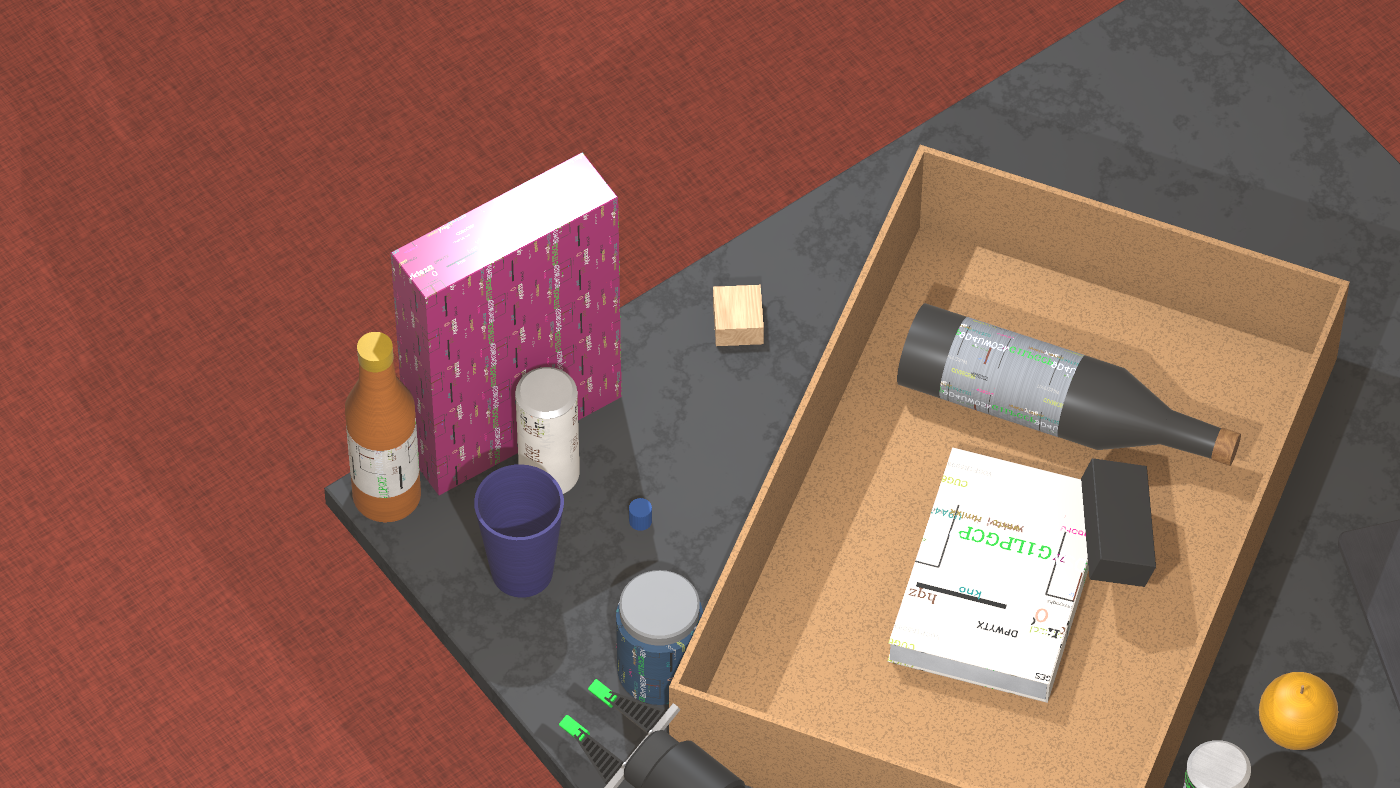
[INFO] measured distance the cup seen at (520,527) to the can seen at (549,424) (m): 0.11
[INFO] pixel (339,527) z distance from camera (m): 6.17
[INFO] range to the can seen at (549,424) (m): 4.99
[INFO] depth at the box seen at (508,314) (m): 4.93
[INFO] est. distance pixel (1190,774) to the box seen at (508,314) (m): 0.70
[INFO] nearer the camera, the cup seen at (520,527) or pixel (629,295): cup seen at (520,527)
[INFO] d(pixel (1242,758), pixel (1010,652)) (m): 0.26
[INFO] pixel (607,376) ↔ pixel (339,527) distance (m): 1.11
